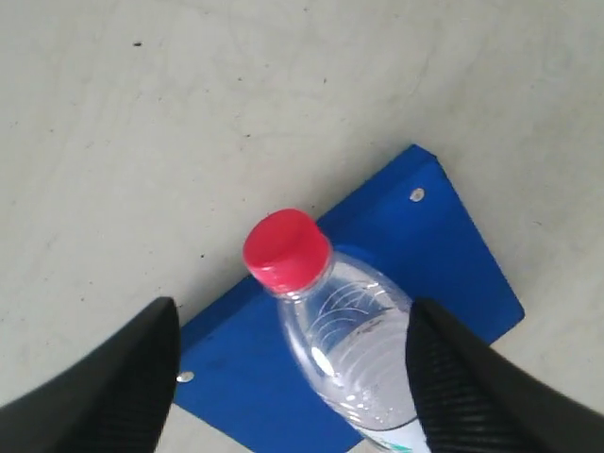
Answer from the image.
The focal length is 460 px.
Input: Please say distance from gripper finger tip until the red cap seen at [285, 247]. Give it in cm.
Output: 5.9 centimetres
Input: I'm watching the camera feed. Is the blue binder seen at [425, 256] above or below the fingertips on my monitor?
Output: above
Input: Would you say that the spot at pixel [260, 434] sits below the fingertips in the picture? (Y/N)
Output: Y
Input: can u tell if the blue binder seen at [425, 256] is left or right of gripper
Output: right
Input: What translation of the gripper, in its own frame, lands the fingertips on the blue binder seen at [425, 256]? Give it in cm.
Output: right by 7.1 centimetres / down by 4.4 centimetres / forward by 13.0 centimetres
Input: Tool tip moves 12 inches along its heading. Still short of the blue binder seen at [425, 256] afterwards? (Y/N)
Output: N
